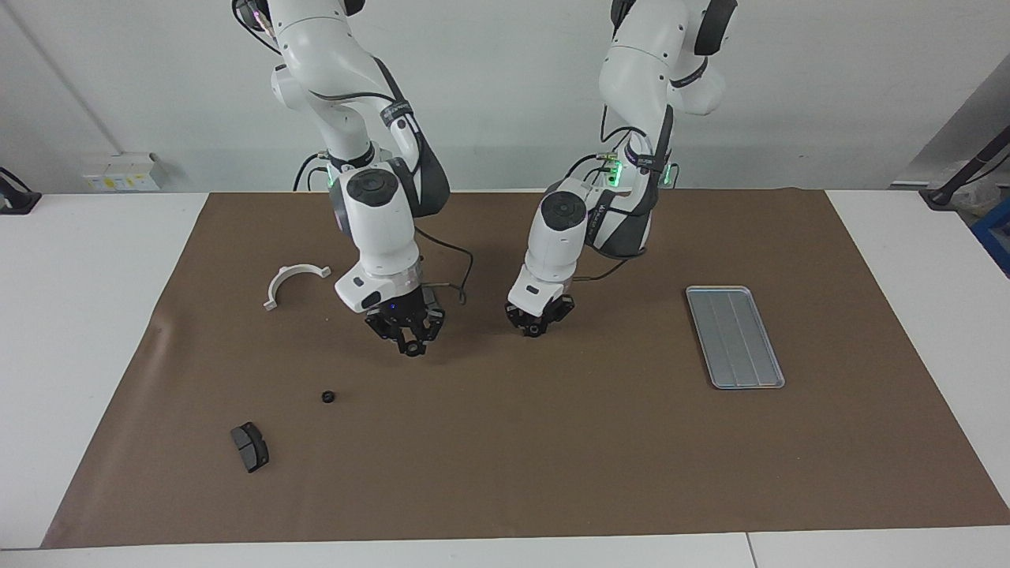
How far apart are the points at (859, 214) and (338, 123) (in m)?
1.313
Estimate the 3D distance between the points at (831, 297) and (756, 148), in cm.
113.2
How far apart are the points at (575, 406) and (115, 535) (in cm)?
78.0
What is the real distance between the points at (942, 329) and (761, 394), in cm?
47.0
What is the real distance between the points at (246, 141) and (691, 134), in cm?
172.3
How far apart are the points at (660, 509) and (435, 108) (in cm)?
148.8
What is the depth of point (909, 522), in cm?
80.9
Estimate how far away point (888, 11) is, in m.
1.551
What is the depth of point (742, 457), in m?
0.859
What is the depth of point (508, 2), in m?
1.480
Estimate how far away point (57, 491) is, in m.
0.805
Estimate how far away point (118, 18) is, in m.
1.452
